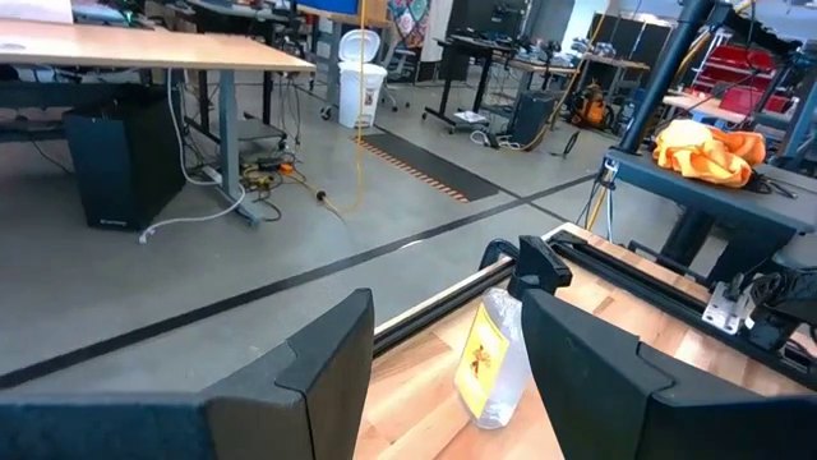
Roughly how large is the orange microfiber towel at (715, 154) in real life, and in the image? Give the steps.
True size: about 25.7 cm
Edges: (658, 143), (759, 163)
Apparent size = sqrt((759 - 658)^2 + (163 - 143)^2) = 103 px
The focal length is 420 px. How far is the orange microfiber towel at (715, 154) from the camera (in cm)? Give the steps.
Depth = focal length * true size / apparent size = 420 * 25.7 / 103 = 104.8 cm
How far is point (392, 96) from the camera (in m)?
5.27
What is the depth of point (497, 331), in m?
0.42
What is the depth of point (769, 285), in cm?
65.6
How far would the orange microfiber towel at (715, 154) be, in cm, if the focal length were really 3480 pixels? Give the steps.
Depth = focal length * true size / apparent size = 3480 * 25.7 / 103 = 868.3 cm
